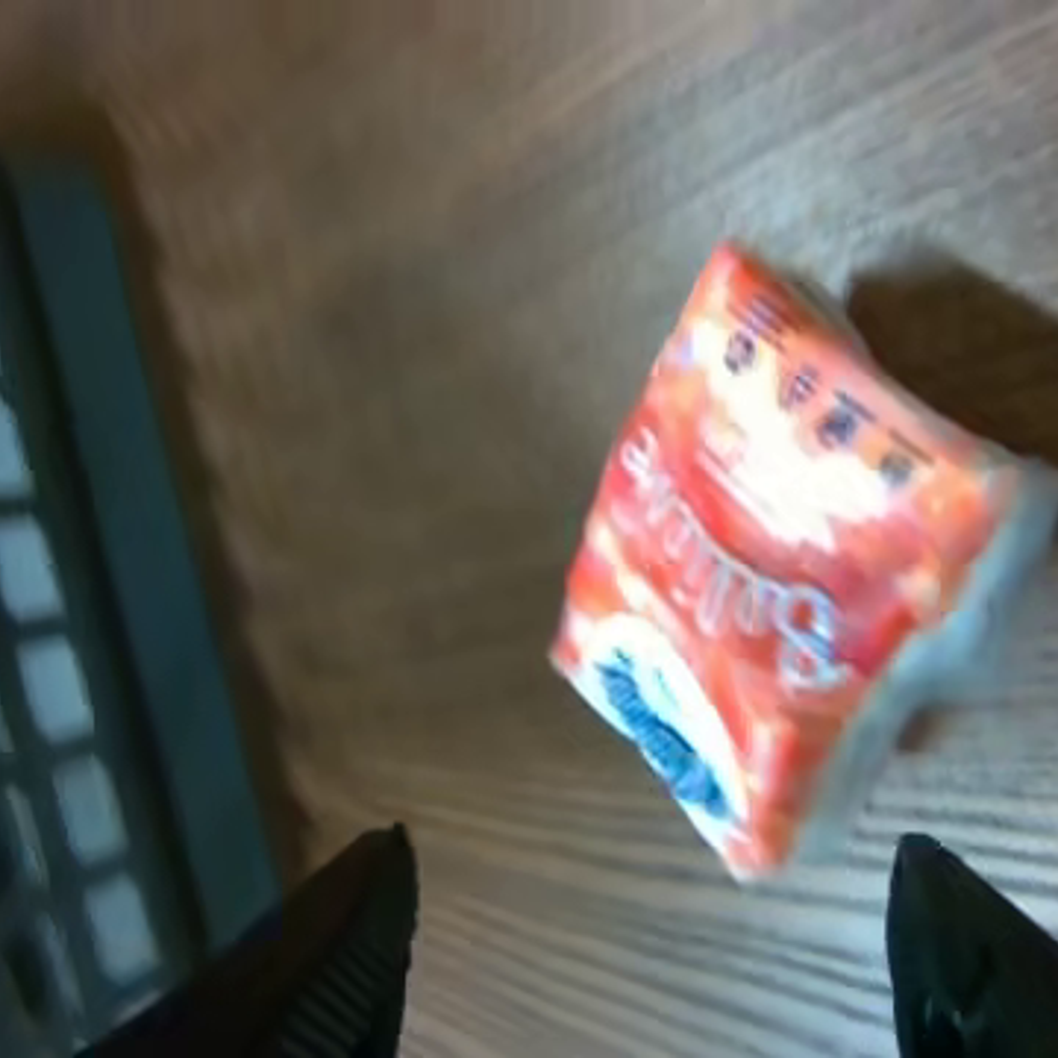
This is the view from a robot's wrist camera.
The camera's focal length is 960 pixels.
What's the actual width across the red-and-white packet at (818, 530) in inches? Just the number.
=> 2.1
